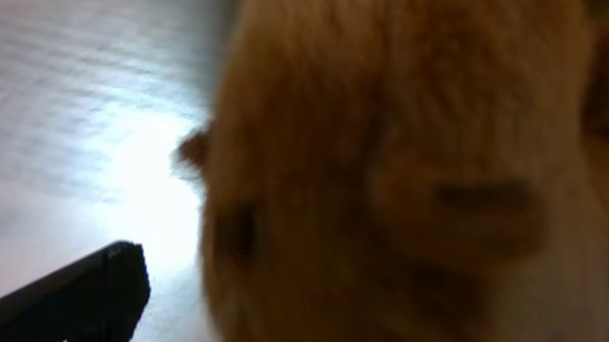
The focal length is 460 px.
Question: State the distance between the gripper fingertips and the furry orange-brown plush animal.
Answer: Approximately 0.04 meters.

